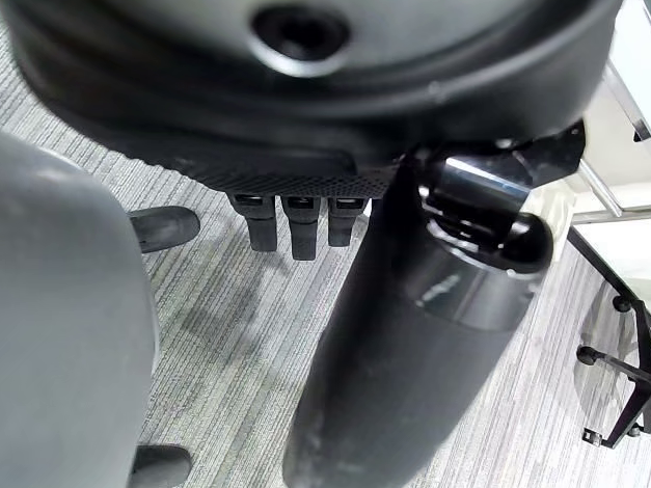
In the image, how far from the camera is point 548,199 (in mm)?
709

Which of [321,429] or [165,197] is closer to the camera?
[321,429]

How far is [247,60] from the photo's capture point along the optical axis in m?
0.05

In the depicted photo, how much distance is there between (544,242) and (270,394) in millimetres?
636

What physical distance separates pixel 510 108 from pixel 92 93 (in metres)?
0.07

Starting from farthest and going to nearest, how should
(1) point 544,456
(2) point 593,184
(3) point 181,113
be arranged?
(1) point 544,456, (2) point 593,184, (3) point 181,113

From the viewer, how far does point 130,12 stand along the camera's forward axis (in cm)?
4.3

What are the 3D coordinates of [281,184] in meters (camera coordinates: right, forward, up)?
(-0.012, 0.091, 0.017)

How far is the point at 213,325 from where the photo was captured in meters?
0.56

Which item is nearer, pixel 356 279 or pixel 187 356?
pixel 356 279

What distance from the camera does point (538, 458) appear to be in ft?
3.04

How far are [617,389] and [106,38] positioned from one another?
1.62 meters

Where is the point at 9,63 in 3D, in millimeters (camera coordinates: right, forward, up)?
(-441, 454, 252)

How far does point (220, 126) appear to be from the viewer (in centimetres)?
5.5

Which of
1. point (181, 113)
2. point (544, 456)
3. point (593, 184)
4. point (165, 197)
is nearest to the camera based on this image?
point (181, 113)

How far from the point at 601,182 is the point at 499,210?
35.84 inches

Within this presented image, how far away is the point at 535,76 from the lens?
44 millimetres

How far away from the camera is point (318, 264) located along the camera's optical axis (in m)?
0.64

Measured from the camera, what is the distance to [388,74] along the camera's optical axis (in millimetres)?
47

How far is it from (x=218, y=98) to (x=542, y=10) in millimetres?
48

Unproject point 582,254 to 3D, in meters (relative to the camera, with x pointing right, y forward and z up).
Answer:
(0.862, 1.011, -0.037)

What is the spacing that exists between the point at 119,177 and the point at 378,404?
57.0 centimetres

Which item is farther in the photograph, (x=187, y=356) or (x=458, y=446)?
(x=458, y=446)
